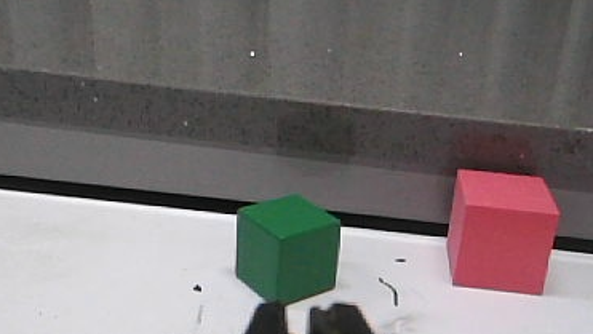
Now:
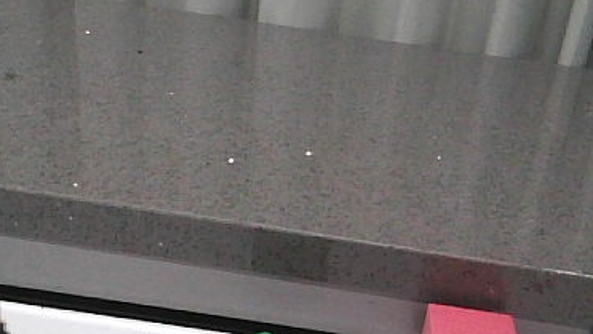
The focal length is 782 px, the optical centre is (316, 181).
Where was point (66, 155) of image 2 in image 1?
[86, 49]
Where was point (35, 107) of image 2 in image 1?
[54, 17]
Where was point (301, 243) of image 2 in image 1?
[327, 115]
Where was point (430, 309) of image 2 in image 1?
[460, 173]
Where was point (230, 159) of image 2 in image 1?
[251, 53]
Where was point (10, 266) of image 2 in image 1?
[35, 155]
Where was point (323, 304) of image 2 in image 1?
[351, 180]
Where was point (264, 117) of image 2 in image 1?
[282, 26]
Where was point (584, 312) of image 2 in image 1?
out of view
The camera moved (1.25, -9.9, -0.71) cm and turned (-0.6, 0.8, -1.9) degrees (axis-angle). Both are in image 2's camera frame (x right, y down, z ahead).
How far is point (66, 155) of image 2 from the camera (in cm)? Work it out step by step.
Match in image 1: (86, 49)
Lens distortion: small
With the camera's turn undone = (86, 49) rotated by (0.6, -0.8, 1.9) degrees = (78, 32)
Shift in y = 32 − 155 = -123 px
Pixels from centre = 32 − 181 = -149 px
Depth = (focal length × move down − pixels from centre × move ahead) ÷ shift = (782 × (-9.9) − (-149) × (-0.71)) ÷ (-123) = (-7741.8 − 105.79) ÷ (-123) = -7847.59 ÷ (-123) = 63.8 cm
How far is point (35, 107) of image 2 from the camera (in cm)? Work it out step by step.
Match in image 1: (54, 17)
Lens distortion: small
With the camera's turn undone = (54, 17) rotated by (0.6, -0.8, 1.9) degrees = (47, -1)
Shift in y = -1 − 107 = -108 px
Pixels from centre = -1 − 181 = -182 px
Depth = (focal length × move down − pixels from centre × move ahead) ÷ shift = (782 × (-9.9) − (-182) × (-0.71)) ÷ (-108) = (-7741.8 − 129.22) ÷ (-108) = -7871.02 ÷ (-108) = 72.9 cm
